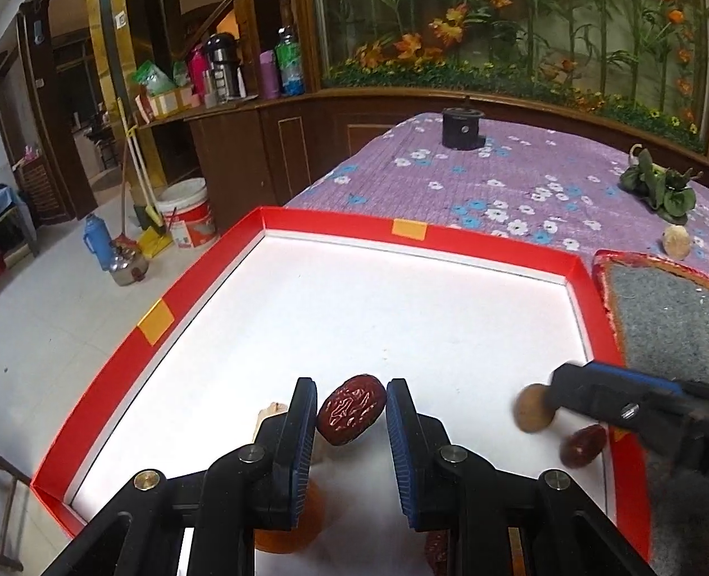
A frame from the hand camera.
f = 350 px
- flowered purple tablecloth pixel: column 466, row 183
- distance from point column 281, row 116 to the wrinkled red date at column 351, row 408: 1.48 m
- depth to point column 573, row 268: 0.22 m
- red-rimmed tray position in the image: column 494, row 247
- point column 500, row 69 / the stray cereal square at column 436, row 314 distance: not in frame
